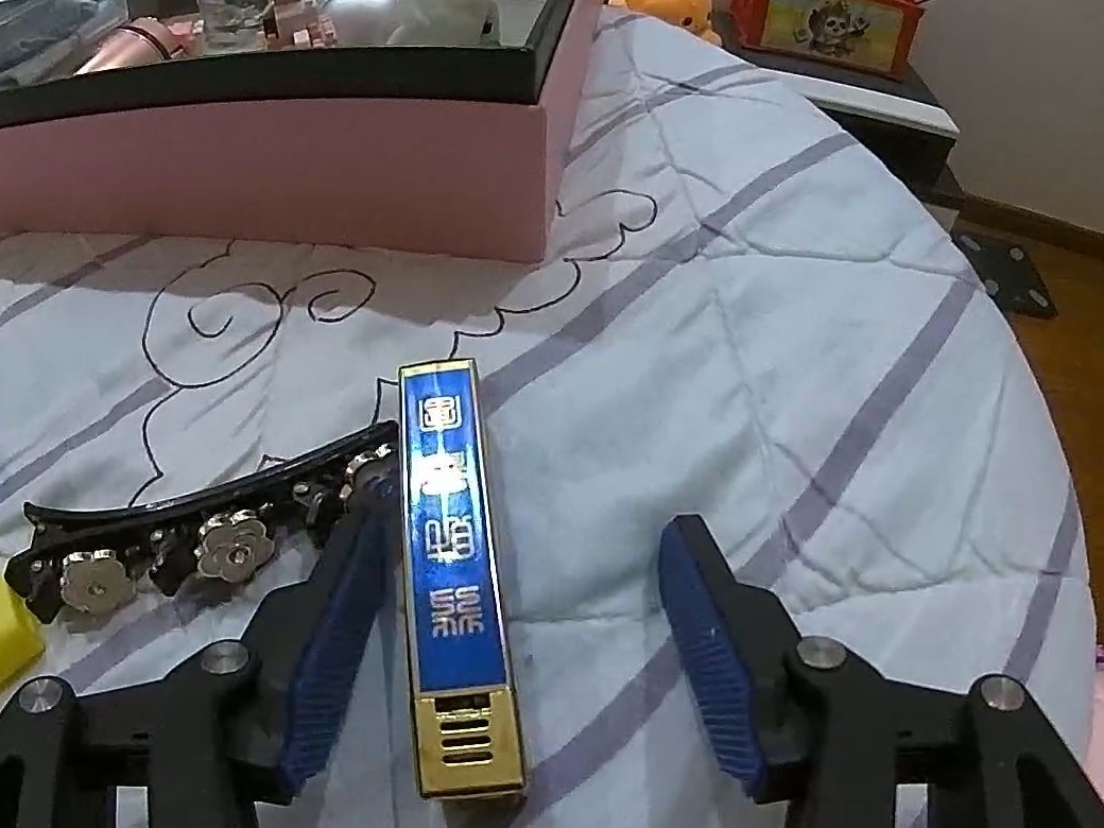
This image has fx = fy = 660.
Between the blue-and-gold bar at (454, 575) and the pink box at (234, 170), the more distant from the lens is the pink box.
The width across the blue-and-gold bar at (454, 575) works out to 1.5 centimeters.
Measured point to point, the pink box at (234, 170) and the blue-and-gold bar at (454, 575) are 12.5 centimeters apart.
